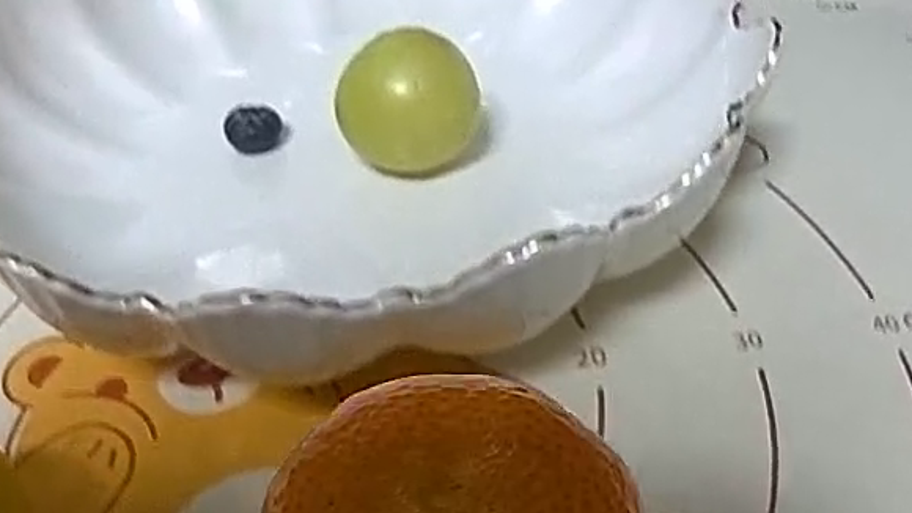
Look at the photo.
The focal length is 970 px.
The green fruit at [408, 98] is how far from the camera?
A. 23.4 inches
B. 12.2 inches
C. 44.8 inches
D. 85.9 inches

B.

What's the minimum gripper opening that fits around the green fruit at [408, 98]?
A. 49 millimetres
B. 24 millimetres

A.

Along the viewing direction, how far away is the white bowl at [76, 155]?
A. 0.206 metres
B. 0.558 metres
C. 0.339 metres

C.

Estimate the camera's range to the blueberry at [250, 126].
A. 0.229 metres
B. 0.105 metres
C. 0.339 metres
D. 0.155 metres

C.

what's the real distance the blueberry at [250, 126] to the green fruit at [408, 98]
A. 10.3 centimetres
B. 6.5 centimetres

B.

